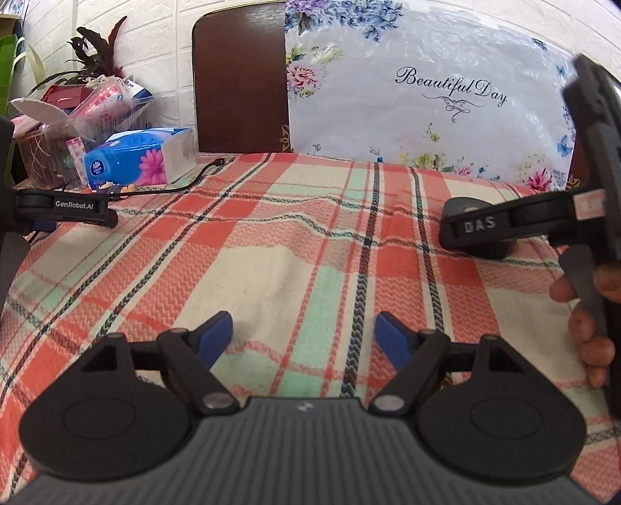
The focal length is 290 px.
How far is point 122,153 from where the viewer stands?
289mm

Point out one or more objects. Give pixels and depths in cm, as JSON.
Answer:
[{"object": "plaid blanket", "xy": [271, 248], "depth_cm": 20.2}]

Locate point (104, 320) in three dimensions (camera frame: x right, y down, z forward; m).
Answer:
(-0.123, 0.043, 0.146)

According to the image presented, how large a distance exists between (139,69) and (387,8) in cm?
45.1

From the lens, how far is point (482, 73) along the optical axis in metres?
0.29

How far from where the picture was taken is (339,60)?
1.101 ft

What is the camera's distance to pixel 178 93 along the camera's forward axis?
42.7 cm

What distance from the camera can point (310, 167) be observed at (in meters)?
0.36

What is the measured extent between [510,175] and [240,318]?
43.8cm

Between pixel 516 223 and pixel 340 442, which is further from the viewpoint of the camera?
pixel 516 223

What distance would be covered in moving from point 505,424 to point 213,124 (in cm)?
50.3

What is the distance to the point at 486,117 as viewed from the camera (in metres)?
0.32

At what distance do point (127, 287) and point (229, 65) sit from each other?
37.1 centimetres

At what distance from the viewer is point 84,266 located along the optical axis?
0.625 feet

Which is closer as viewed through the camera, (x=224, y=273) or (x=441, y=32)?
(x=224, y=273)

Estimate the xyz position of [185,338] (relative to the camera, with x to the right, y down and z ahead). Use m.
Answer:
(-0.042, 0.032, 0.095)

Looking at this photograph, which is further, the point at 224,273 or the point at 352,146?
the point at 352,146

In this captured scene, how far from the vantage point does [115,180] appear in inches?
11.97
